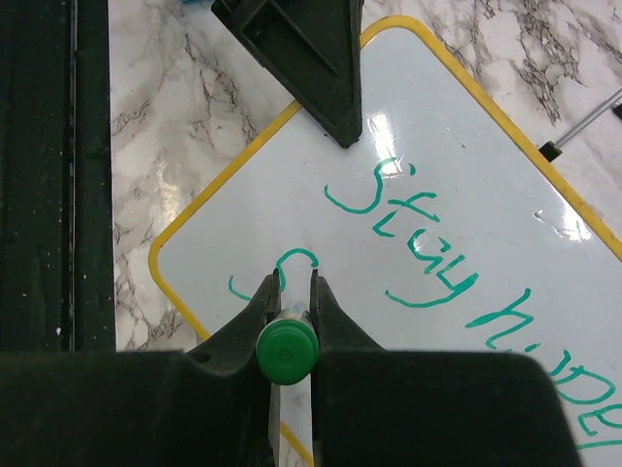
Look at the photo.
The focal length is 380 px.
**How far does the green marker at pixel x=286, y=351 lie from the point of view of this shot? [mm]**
around 62 millimetres

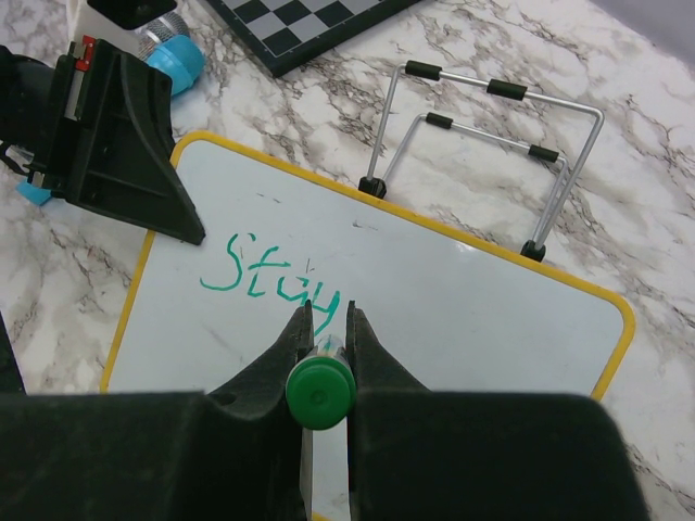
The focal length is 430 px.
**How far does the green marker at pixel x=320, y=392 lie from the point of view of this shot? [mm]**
around 69 millimetres

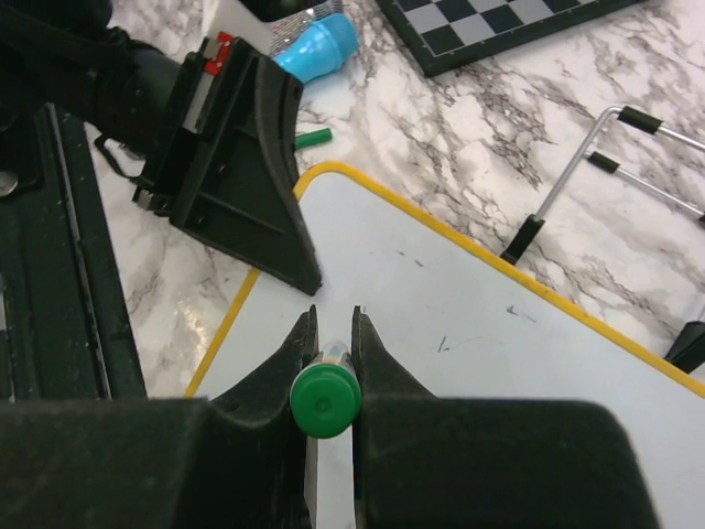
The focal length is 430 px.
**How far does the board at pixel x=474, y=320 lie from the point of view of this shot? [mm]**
around 223 millimetres

